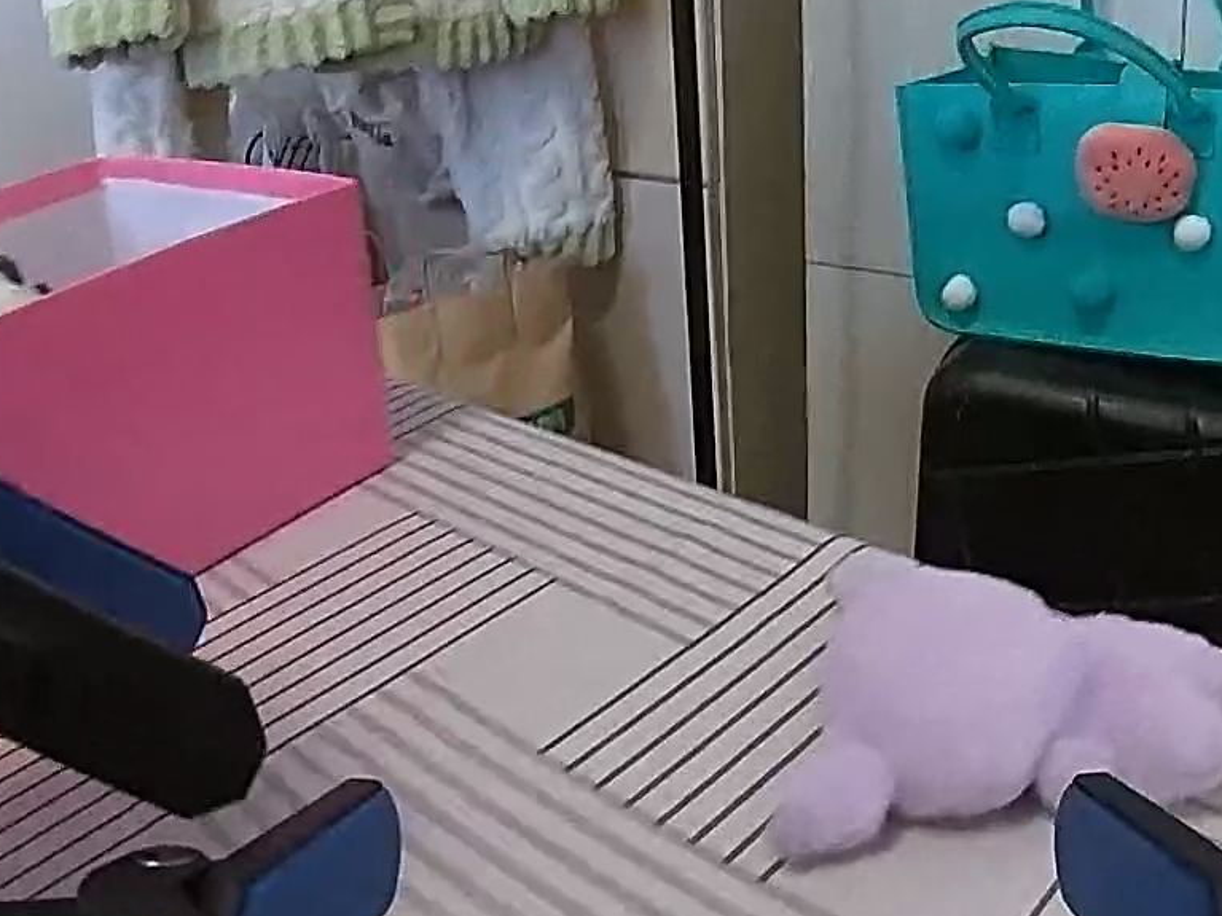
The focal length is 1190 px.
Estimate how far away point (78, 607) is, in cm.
12.5
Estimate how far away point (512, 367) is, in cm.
125.9
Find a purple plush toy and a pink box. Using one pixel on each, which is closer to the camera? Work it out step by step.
Purple plush toy: at (966, 700), depth ~ 26.4 cm
Pink box: at (196, 383), depth ~ 35.3 cm
Compare the depths: 26.4 < 35.3
Closer to the camera: purple plush toy
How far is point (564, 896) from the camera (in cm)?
25.5
